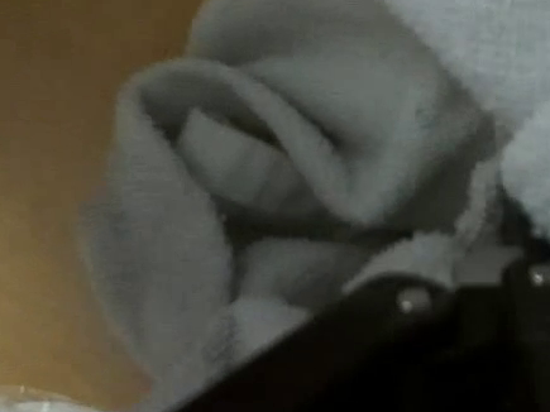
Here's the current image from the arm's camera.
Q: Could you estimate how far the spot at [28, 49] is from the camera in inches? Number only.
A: 10.9
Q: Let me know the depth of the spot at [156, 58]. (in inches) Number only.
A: 10.3
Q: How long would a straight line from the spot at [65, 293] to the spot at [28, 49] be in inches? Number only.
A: 3.9
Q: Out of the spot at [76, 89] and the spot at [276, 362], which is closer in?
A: spot at [276, 362]
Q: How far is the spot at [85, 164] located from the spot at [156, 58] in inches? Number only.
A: 2.0
